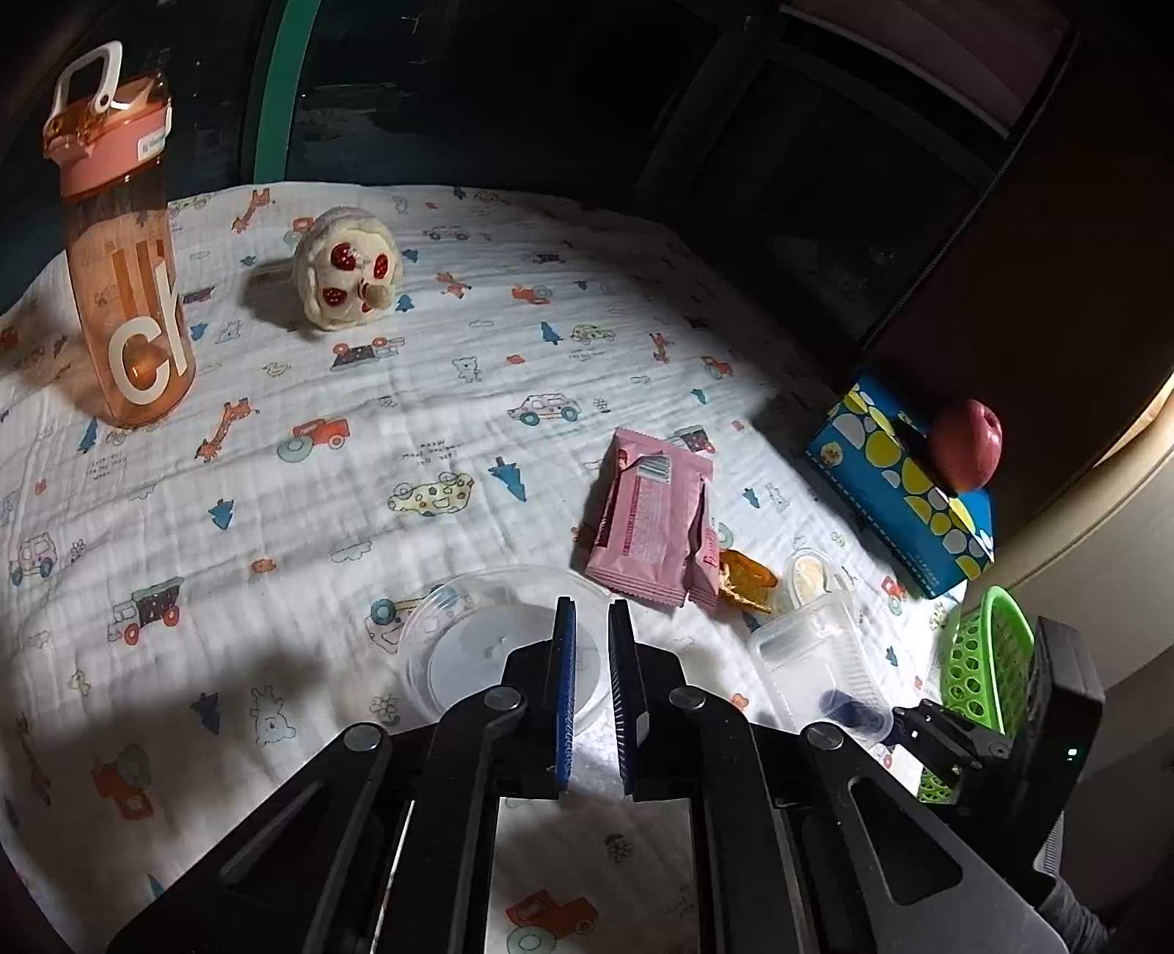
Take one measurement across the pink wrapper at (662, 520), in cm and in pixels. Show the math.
Actual span ≈ 6.7 cm
Opposite edges: (606, 509), (714, 531)
Span in pixels = √((714 - 606)² + (531 - 509)²) = 110 px
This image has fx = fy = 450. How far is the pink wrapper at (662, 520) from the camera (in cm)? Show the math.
Distance = focal length · actual span / span in pixels = 450 · 6.7 / 110 = 27.4 cm
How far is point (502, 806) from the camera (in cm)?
16.1
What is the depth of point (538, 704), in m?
0.078
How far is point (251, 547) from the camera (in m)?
0.180
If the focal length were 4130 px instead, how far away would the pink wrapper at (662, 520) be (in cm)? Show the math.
Distance = focal length · actual span / span in pixels = 4130 · 6.7 / 110 = 251.6 cm
